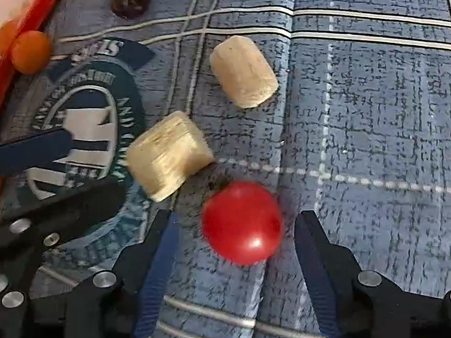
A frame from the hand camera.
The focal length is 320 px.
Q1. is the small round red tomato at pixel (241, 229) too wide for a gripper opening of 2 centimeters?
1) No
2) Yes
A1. 2) Yes

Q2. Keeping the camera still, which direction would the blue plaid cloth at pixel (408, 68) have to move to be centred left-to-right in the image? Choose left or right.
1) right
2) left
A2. 2) left

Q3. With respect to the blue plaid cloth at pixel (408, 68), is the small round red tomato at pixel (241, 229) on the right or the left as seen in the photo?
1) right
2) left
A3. 2) left

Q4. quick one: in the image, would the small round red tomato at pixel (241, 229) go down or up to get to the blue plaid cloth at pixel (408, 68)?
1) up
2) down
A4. 1) up

